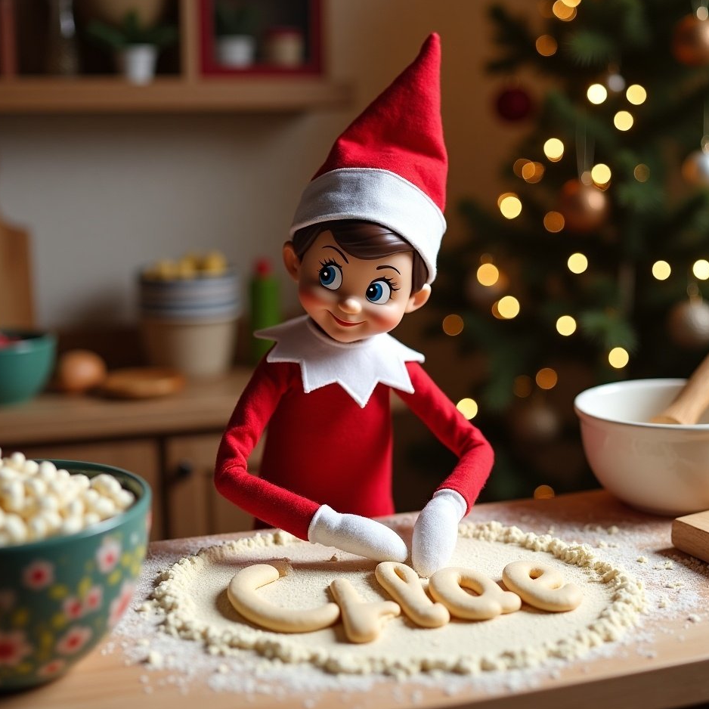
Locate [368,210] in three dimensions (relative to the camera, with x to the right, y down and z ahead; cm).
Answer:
(1, -14, 94)

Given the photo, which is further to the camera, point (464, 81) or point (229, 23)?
point (464, 81)

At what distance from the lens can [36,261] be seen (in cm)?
233

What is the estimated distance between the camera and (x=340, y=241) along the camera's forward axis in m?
0.95

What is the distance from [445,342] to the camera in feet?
8.40

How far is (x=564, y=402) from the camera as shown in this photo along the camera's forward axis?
2.49 m

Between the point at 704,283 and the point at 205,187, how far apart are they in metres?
1.19

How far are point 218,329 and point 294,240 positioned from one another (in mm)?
1131

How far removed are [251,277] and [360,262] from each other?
146 cm

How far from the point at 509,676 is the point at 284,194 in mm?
1854

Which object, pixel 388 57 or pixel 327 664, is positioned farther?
pixel 388 57

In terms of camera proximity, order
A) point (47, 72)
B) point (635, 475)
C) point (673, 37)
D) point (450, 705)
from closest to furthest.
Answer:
point (450, 705) < point (635, 475) < point (673, 37) < point (47, 72)

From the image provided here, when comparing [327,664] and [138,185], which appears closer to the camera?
[327,664]

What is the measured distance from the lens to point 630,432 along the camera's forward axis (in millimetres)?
1042

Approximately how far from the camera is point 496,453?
198 cm

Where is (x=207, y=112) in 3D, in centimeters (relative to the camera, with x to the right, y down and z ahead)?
(-36, -59, 236)

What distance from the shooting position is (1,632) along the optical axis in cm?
67

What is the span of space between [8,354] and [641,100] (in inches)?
51.7

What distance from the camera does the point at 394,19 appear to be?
2.41m

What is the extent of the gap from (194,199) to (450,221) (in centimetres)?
65

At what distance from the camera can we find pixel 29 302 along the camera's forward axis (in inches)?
88.4

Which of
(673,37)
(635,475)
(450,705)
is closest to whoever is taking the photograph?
(450,705)

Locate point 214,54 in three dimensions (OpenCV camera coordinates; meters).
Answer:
(-0.30, -0.64, 2.07)
